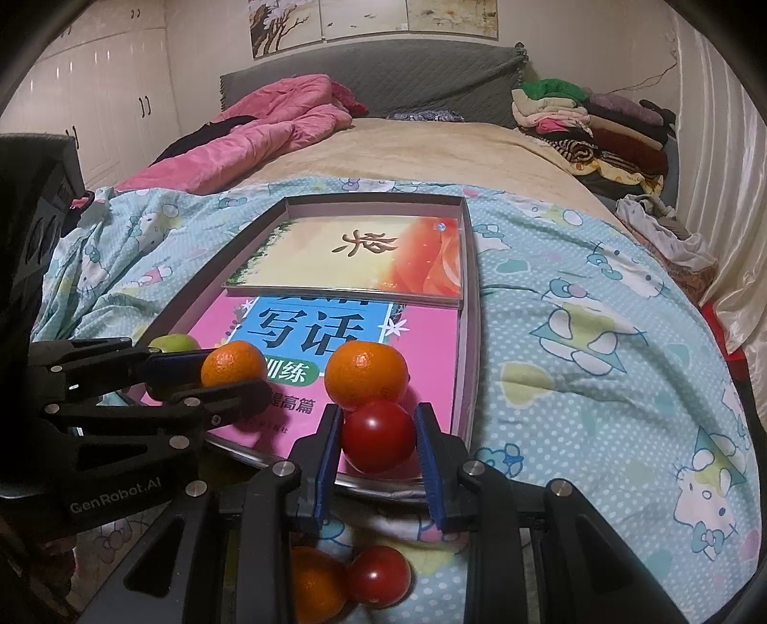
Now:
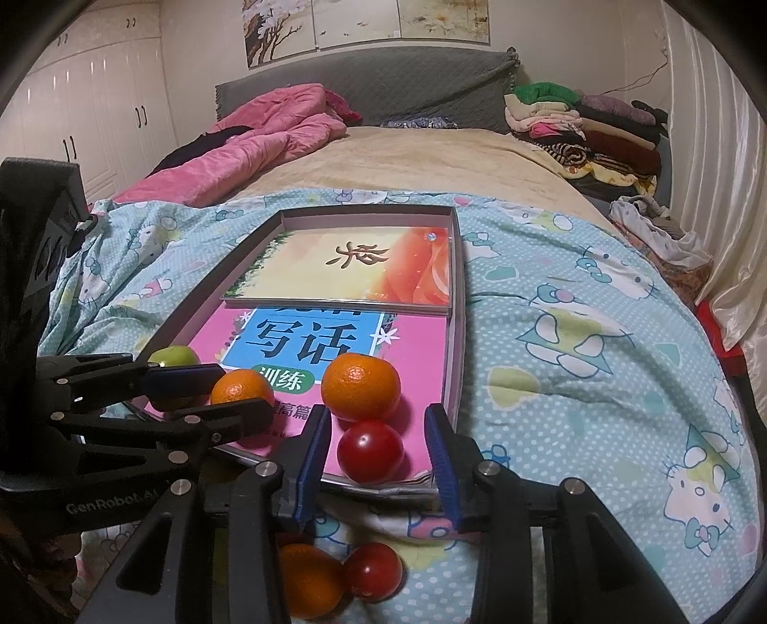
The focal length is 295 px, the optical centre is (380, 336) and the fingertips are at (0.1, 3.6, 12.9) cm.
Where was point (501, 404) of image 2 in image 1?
[514, 401]
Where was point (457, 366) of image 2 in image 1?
[471, 361]
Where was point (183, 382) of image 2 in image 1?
[183, 369]
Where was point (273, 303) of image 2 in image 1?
[277, 291]
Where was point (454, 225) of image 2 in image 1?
[464, 216]
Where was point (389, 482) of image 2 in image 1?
[398, 482]
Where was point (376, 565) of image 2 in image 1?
[383, 570]
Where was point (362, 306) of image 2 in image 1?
[369, 296]
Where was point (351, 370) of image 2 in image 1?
[356, 358]
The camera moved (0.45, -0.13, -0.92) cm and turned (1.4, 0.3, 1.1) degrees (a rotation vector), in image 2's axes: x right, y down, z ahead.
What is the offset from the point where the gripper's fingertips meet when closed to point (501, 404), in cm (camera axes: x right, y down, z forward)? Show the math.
In image 1: (514, 401)
Lens distortion: too large to triangulate
Depth by eye ≈ 15.9 cm
Right of the camera ≈ 7.1 cm
Down from the camera ≈ 4.0 cm
Offset = (right, down, depth) - fingertips = (7.1, 4.0, 15.9) - (0.1, 3.6, 12.9) = (7.0, 0.4, 3.0) cm
Between the fingers? no
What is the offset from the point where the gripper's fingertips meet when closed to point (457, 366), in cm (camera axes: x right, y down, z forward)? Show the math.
In image 1: (471, 361)
Lens distortion: too large to triangulate
Depth by eye ≈ 15.0 cm
Right of the camera = (x - centre x) · depth / focal length = (457 - 380) · 15.0 / 295 = 3.9 cm
Down from the camera = (y - centre y) · depth / focal length = (366 - 336) · 15.0 / 295 = 1.5 cm
Offset = (right, down, depth) - fingertips = (3.9, 1.5, 15.0) - (0.1, 3.6, 12.9) = (3.8, -2.1, 2.1) cm
Between the fingers? no
